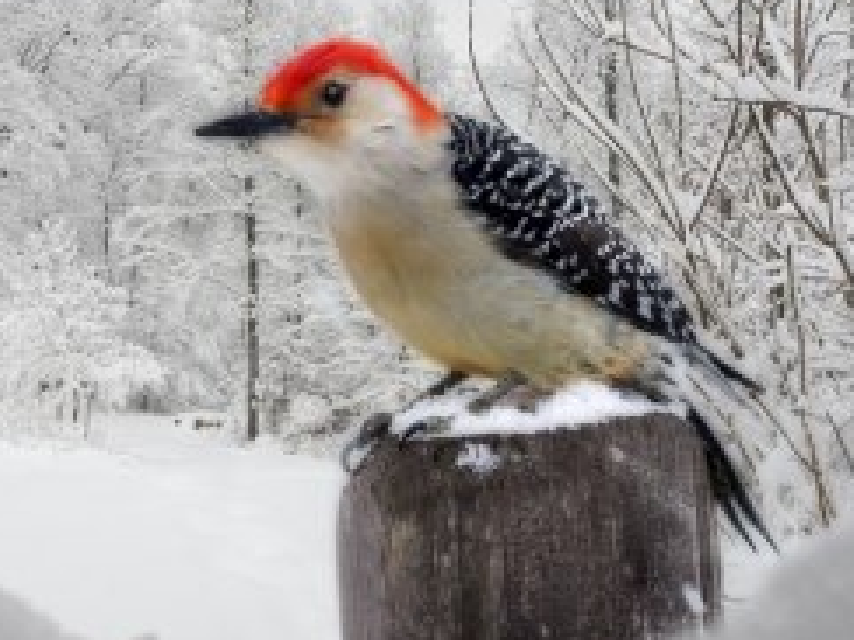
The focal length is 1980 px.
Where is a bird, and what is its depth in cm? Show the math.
Location: (484, 243)
Endpoints: (267, 82), (771, 543)
Size in pixels = sqrt((771 - 267)**2 + (543 - 82)**2) = 683 px
True size ~ 20.0 cm
Depth = focal length * true size / size in pixels = 1980 * 20.0 / 683 = 58.0 cm
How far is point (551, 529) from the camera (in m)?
0.384
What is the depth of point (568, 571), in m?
0.382
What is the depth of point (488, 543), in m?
0.383
